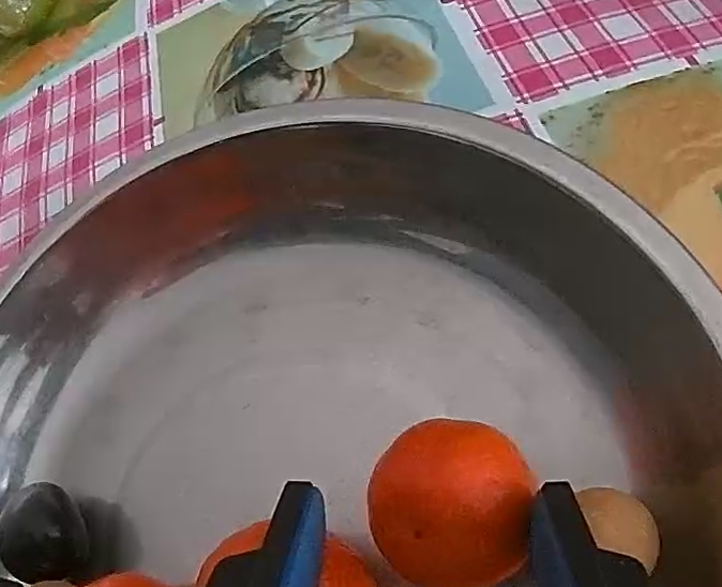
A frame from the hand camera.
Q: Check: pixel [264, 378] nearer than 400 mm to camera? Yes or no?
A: yes
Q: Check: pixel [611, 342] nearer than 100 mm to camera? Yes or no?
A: no
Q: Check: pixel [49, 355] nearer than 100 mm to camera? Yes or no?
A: no
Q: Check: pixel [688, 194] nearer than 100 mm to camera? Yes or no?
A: no
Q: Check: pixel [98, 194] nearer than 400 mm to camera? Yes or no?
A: yes
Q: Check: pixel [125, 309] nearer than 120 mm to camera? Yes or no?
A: no
